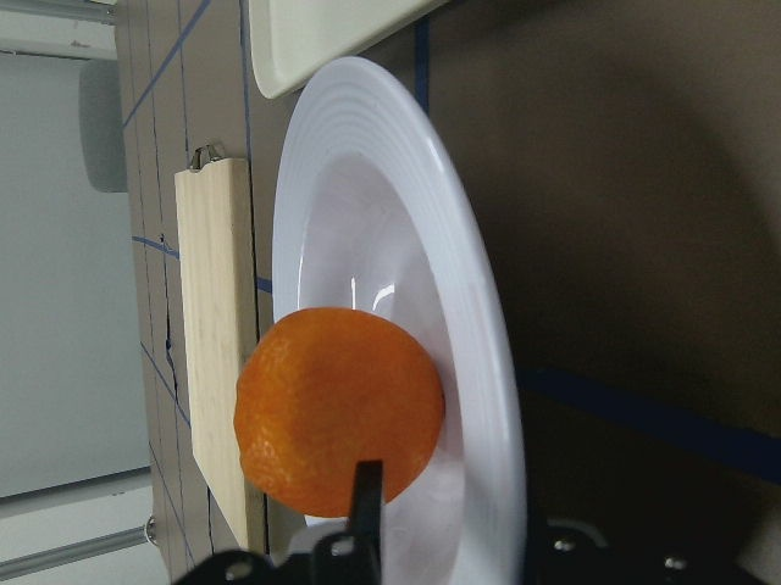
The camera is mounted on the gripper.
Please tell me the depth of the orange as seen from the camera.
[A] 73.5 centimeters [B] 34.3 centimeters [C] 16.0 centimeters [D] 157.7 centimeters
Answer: C
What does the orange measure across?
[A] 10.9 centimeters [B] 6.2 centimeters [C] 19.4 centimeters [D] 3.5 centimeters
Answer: B
